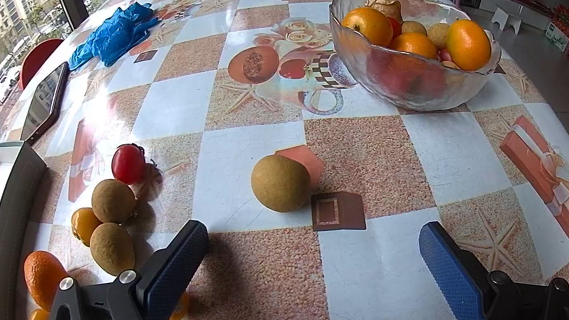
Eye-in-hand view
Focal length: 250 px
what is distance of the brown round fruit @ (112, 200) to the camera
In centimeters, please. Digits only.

9.8

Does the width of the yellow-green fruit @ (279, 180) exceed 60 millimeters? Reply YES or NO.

NO

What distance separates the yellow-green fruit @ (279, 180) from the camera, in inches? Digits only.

4.2

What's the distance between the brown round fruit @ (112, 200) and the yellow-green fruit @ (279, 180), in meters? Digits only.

0.090

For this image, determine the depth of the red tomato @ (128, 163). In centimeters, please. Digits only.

11.5

